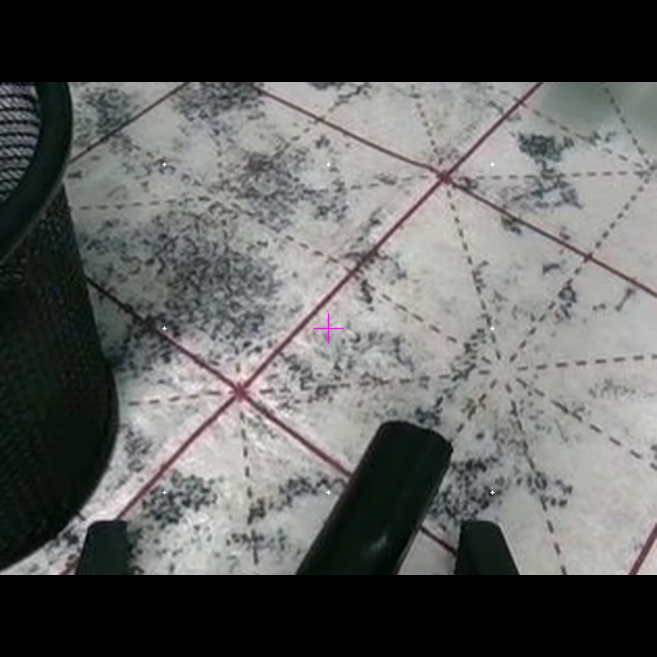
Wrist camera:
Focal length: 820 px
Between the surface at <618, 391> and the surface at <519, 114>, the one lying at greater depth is the surface at <519, 114>.
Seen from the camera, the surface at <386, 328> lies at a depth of 22.6 centimetres.
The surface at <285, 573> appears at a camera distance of 18.5 centimetres.
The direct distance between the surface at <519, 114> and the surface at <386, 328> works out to 10.6 centimetres.
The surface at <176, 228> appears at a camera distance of 24.2 centimetres.
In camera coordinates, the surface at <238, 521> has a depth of 19.1 centimetres.
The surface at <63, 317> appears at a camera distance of 15.4 centimetres.
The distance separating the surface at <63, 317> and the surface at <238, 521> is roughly 6.6 centimetres.
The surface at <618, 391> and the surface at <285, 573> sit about 10.0 centimetres from each other.
